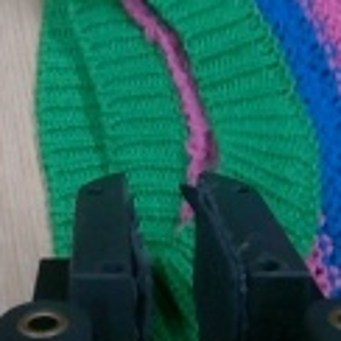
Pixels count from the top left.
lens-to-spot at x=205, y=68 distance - 16 centimeters
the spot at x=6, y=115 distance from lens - 15 centimeters
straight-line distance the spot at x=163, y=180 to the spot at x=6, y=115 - 5 centimeters
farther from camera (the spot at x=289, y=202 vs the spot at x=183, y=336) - the spot at x=289, y=202
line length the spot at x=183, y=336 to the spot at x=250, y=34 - 9 centimeters
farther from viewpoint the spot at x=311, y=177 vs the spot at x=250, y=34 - the spot at x=250, y=34
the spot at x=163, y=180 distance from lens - 13 centimeters
